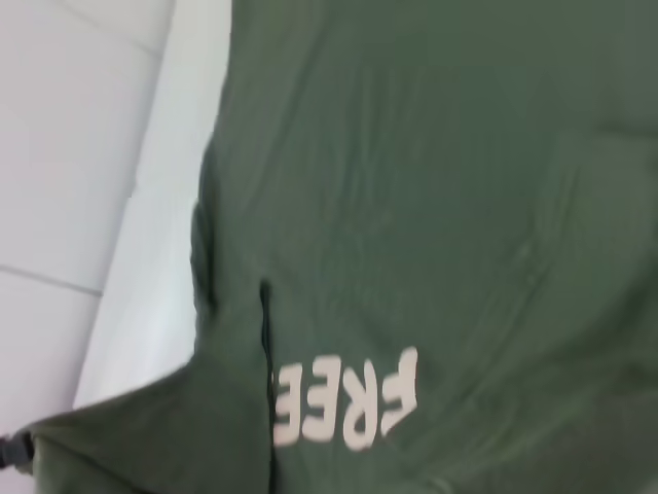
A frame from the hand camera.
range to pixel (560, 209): 31.0 cm.
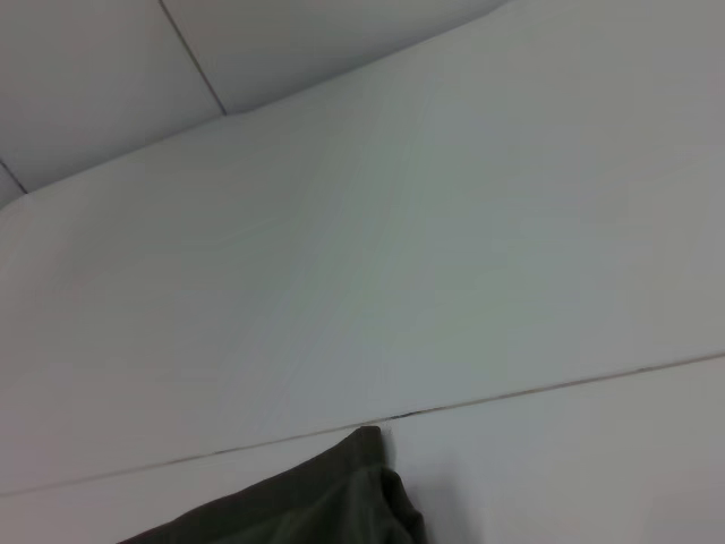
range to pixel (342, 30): 81.8 cm.
